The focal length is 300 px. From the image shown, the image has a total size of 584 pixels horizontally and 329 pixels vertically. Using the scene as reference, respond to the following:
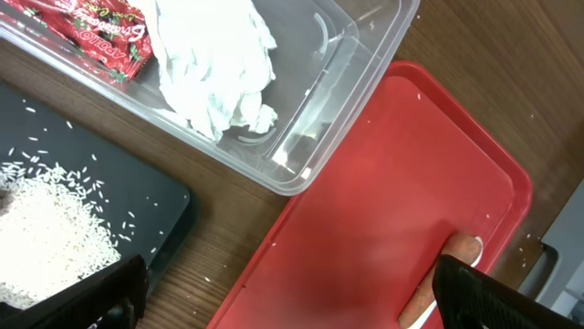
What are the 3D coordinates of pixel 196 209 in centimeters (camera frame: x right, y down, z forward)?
(-9.5, 4.4, 29.3)

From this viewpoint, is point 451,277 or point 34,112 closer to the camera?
point 451,277

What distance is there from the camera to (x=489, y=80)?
37.2 centimetres

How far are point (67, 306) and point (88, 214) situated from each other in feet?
0.81

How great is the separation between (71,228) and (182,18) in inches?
8.27

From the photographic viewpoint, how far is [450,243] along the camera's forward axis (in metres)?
0.37

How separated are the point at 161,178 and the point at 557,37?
52.4 centimetres

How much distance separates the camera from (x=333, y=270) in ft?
1.14

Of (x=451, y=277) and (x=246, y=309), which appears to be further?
(x=246, y=309)

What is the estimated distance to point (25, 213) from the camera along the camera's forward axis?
0.25 metres

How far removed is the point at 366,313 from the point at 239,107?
11.63 inches

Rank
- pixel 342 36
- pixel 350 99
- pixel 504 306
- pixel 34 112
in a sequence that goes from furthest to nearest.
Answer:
pixel 342 36 > pixel 34 112 > pixel 350 99 > pixel 504 306

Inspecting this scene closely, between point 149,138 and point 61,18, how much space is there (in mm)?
110

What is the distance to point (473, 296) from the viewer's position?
7.5cm

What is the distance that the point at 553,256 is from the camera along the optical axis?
1.396 ft

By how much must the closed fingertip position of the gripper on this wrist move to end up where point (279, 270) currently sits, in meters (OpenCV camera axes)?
(-0.013, 0.082, 0.232)

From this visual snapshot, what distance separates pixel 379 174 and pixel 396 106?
8.0 centimetres

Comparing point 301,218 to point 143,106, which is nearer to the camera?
point 143,106

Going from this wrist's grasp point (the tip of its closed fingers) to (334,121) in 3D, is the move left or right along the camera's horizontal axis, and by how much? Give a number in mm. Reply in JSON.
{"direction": "right", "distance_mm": 32}

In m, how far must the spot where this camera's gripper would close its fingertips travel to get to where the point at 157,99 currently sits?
0.21

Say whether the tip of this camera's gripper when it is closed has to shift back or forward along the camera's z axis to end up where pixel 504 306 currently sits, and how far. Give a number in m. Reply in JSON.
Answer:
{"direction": "back", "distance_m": 0.031}

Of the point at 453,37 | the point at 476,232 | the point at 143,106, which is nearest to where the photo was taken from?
the point at 143,106

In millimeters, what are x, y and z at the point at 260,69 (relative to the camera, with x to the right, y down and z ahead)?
(-28, -83, 259)

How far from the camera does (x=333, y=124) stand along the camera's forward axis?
0.725ft

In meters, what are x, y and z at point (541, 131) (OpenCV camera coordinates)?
(0.349, -0.048, 0.410)

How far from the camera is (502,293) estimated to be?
6.7cm

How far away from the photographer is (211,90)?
0.758 feet
